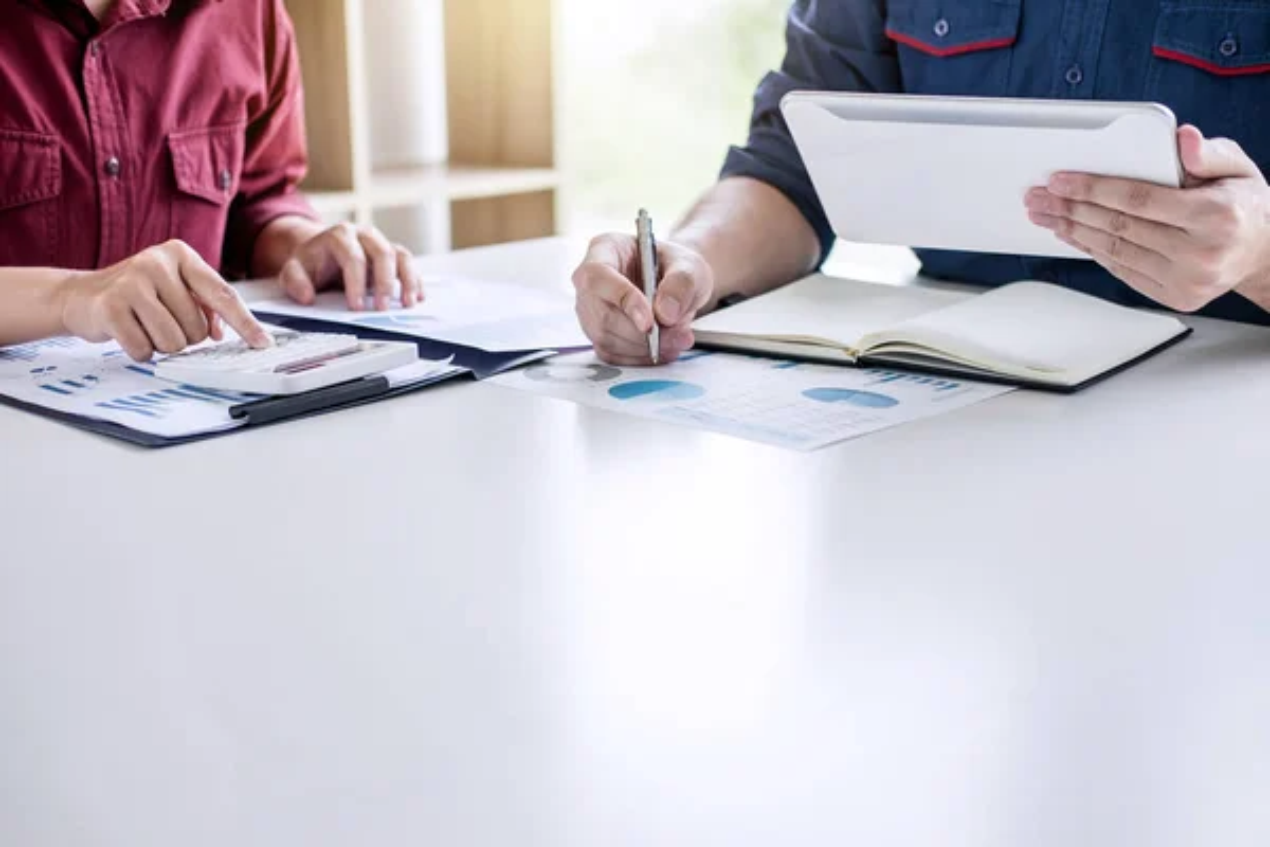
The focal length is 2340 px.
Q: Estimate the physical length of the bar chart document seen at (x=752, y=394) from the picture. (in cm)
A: Roughly 29.6 centimetres.
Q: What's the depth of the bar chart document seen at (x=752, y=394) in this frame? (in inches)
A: It's 52.9 inches away.
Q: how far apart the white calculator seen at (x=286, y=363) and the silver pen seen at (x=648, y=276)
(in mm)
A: Close to 238 millimetres.
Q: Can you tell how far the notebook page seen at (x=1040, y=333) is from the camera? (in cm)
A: It's about 142.5 centimetres away.
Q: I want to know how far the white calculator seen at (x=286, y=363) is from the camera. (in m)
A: The depth is 1.327 metres.
